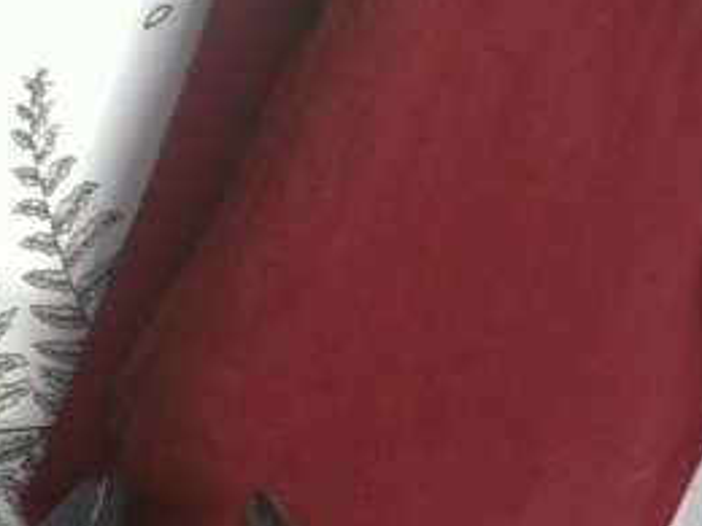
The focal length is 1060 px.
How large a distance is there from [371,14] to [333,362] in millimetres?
56

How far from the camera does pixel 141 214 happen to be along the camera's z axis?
155mm

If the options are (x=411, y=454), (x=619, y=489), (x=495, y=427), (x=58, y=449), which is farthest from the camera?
(x=619, y=489)

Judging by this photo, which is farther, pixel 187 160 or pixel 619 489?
pixel 619 489

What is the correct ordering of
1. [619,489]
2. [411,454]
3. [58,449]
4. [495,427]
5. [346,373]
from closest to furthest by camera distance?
[58,449]
[346,373]
[411,454]
[495,427]
[619,489]

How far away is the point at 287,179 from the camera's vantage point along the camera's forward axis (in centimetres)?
16.0

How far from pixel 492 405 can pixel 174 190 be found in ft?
0.319

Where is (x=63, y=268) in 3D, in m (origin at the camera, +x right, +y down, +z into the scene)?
(-0.041, 0.001, 0.148)

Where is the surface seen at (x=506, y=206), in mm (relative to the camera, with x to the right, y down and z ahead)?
(29, -10, 213)

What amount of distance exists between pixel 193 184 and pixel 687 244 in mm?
161

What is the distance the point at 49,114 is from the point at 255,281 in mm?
40

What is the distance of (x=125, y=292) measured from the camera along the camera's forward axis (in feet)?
0.510

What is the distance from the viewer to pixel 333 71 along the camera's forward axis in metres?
0.162

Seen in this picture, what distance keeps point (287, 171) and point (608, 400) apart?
0.136 m

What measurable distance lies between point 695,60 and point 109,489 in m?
0.173

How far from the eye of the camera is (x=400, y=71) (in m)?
0.172

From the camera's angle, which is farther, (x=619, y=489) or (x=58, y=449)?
(x=619, y=489)

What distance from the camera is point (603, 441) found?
0.884 feet

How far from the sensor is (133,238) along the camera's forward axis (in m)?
0.155

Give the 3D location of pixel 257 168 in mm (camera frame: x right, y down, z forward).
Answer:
(-14, -14, 160)

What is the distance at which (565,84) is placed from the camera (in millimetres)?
217

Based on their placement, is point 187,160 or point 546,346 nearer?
point 187,160

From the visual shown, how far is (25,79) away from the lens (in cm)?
13.5
